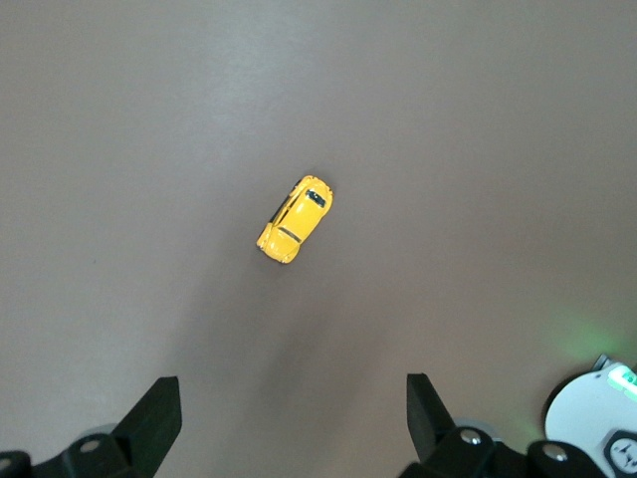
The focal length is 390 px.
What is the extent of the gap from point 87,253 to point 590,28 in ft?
2.20

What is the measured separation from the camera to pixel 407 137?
18.56 inches

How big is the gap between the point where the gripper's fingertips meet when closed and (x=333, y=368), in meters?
0.38

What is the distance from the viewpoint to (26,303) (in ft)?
1.43

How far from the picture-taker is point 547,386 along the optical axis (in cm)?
59.5

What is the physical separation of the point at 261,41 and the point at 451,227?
323 mm

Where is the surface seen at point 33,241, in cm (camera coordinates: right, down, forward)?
(-31.9, 0.1, 42.3)

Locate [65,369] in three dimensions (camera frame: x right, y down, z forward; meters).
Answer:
(-0.308, 0.156, 0.460)

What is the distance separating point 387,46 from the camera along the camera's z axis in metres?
0.44

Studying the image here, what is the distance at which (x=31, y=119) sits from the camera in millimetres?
397

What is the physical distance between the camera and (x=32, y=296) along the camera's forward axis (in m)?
0.43

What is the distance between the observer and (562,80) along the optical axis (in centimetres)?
49.0

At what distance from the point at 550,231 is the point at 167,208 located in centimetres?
50.8

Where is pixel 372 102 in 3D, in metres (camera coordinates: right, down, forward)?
(0.061, -0.164, 0.454)

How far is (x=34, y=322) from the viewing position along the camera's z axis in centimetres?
44.2

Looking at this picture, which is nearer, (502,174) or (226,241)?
(226,241)

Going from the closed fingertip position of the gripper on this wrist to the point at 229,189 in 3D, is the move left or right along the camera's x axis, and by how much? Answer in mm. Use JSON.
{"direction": "left", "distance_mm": 96}

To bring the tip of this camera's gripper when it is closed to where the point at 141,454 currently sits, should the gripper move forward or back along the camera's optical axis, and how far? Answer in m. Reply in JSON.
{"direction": "back", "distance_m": 0.047}

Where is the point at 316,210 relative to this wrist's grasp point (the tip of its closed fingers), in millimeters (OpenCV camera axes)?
(5, -94, 282)

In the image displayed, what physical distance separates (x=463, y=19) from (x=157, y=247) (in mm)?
449

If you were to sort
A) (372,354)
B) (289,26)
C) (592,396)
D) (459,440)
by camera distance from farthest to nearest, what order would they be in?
(592,396), (372,354), (289,26), (459,440)

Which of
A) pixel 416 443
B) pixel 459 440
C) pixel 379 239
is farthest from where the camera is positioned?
pixel 379 239

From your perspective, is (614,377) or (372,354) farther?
(614,377)

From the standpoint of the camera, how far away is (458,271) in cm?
52.4

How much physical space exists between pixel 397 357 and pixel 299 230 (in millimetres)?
237

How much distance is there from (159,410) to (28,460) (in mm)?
36

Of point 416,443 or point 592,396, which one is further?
point 592,396
